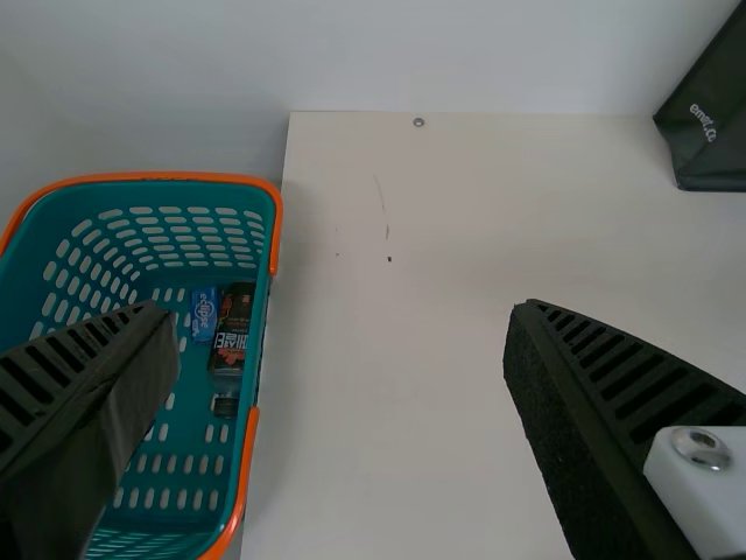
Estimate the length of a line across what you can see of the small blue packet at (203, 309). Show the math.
Actual span ~ 7.0 cm
Edge pixels: (203, 289), (203, 342)
Span in pixels = 342 - 289 = 53 px
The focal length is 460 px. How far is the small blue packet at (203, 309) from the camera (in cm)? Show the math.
Distance from the camera = focal length * actual span / span in pixels = 460 * 7.0 / 53 = 60.8 cm
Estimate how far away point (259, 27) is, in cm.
49.7
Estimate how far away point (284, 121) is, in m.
0.614
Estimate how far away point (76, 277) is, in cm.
51.0
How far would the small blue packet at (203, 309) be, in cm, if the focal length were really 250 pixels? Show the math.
Distance from the camera = focal length * actual span / span in pixels = 250 * 7.0 / 53 = 33.0 cm
